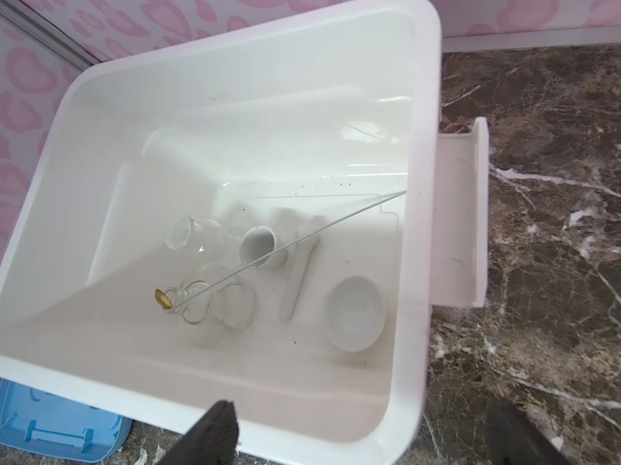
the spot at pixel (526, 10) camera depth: 31.2 cm
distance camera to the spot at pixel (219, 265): 36.0 cm
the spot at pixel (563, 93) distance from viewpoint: 28.0 cm
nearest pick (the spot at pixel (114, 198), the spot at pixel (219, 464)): the spot at pixel (219, 464)
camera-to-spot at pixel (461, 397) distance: 25.8 cm
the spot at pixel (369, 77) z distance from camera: 23.0 cm
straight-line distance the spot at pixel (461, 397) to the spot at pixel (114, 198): 36.3 cm
